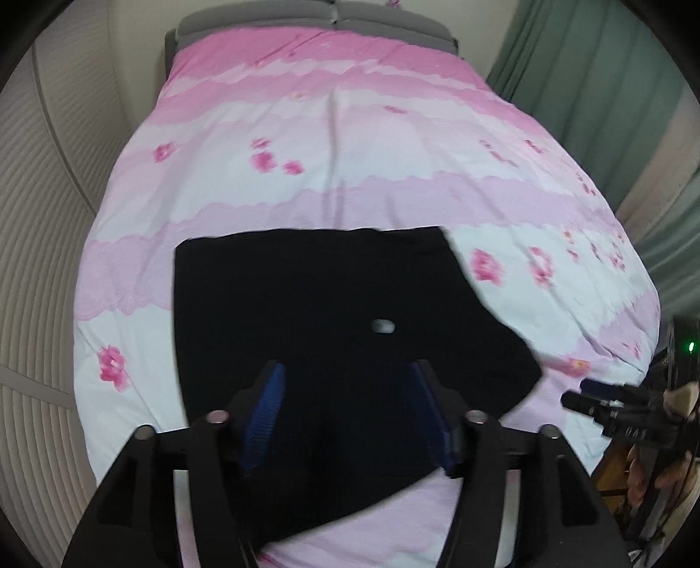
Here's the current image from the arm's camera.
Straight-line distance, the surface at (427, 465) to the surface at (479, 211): 41.6 centimetres.
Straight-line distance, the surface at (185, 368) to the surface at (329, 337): 12.6 centimetres.
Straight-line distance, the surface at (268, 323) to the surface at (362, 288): 8.2 centimetres.
